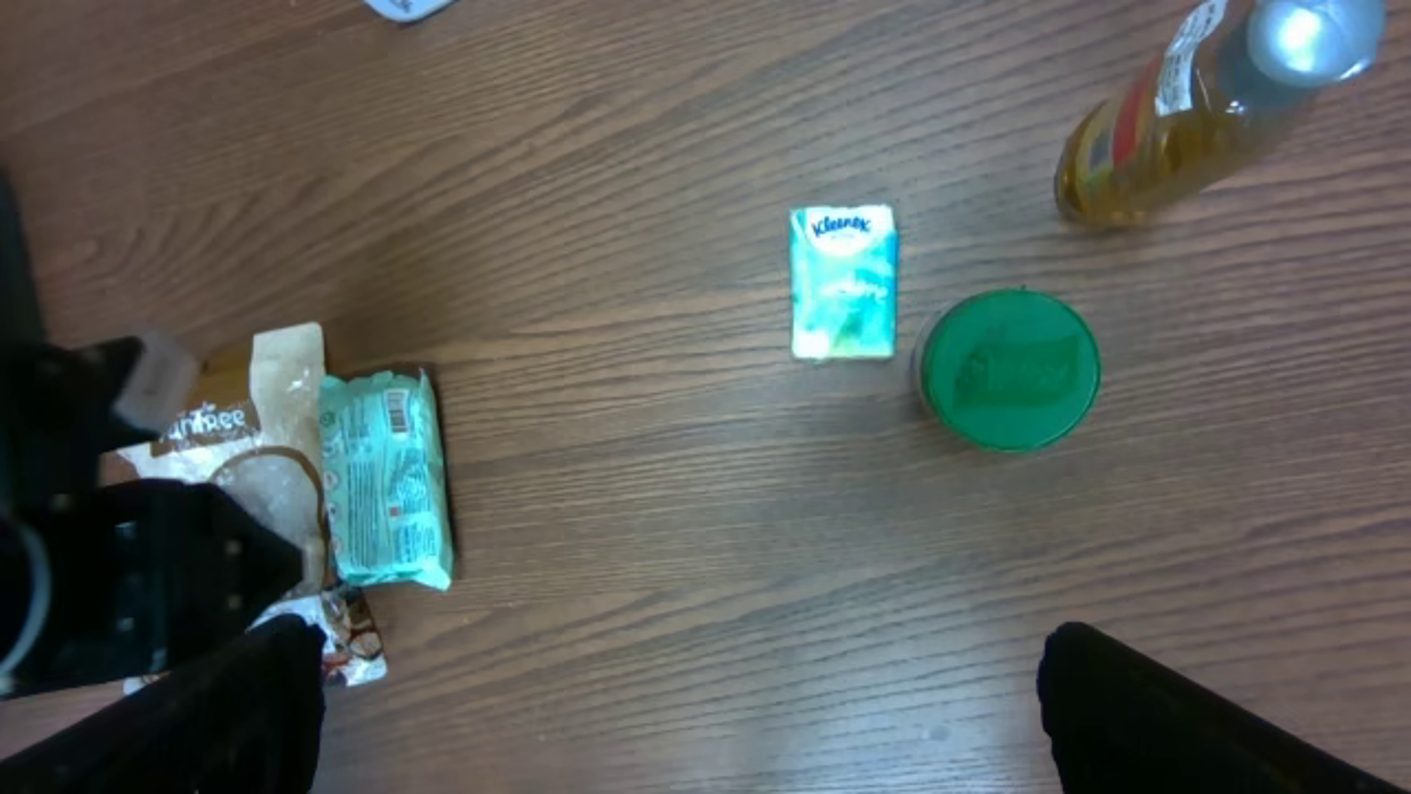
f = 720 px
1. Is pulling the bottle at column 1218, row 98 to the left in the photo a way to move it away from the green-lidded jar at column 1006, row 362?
No.
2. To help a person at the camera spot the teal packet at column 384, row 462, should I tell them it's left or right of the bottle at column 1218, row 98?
Left.
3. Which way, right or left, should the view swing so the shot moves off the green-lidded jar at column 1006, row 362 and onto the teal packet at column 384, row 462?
Left.
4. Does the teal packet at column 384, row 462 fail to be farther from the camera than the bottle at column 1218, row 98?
No.
